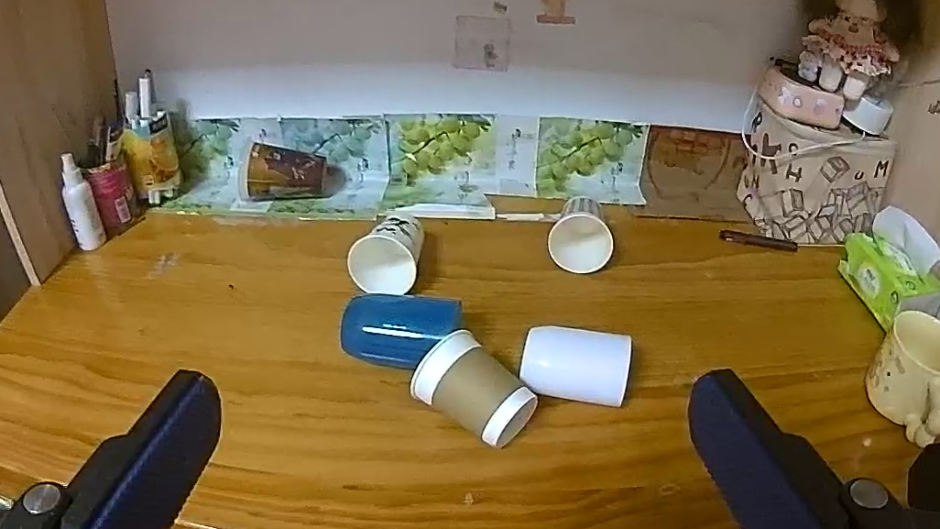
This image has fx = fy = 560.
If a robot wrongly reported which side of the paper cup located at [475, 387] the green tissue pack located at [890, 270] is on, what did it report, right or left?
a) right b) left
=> b
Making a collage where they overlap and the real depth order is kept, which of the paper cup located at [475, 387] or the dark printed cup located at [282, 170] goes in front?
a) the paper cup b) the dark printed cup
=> a
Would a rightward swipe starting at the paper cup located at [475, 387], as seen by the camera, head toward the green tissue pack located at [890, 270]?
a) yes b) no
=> a
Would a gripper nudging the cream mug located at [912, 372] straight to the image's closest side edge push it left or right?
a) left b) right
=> b
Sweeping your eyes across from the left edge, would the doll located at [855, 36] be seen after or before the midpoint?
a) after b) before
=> a
